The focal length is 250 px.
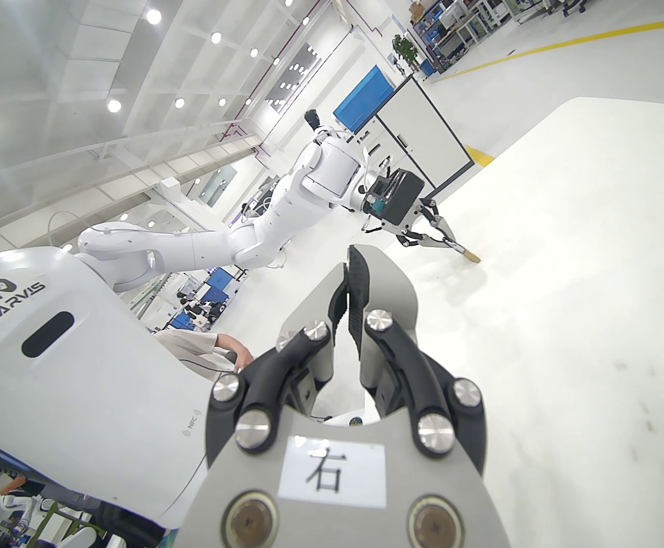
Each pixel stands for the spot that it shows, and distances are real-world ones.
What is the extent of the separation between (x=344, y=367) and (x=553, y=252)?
1.669 metres

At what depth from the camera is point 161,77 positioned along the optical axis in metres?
3.654

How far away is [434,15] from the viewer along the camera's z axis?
4.739 metres

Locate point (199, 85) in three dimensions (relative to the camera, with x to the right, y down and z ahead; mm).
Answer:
(-2688, -3551, 4536)

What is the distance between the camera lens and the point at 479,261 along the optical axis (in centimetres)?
38.9

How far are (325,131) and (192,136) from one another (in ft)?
21.434

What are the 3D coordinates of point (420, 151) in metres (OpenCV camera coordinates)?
(0.744, -1.011, 2.143)

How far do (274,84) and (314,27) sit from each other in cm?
155.3

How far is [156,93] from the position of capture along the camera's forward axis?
3.837 metres

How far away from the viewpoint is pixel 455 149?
2.123 m

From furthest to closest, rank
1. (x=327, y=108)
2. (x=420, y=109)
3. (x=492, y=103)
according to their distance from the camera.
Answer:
(x=327, y=108)
(x=492, y=103)
(x=420, y=109)

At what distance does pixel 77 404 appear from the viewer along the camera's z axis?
274 millimetres

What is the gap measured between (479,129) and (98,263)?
3297mm

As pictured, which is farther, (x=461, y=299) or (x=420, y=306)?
(x=420, y=306)

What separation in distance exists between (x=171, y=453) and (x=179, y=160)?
21.497ft

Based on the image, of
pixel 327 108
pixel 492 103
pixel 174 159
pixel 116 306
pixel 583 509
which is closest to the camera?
pixel 583 509

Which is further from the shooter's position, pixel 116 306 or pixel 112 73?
pixel 112 73

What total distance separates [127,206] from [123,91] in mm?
2151

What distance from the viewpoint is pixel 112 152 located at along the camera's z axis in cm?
395.6

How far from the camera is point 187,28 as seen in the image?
3.331 meters

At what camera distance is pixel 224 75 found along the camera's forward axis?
4885mm

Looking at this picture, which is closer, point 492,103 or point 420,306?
point 420,306

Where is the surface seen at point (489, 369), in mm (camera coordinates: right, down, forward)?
(177, 118, 279)
